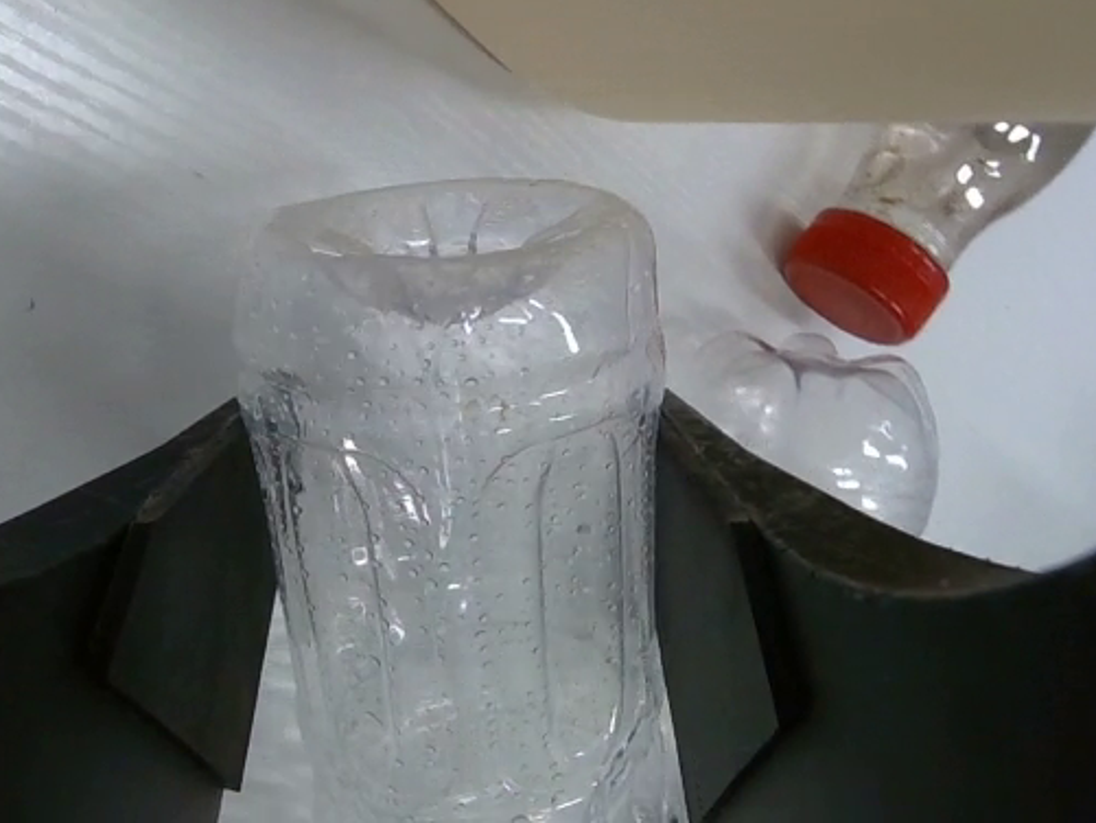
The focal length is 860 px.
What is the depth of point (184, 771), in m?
0.096
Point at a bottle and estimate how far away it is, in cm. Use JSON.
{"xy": [871, 263], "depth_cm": 22.1}
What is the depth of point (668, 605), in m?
0.123
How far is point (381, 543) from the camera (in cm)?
11.9
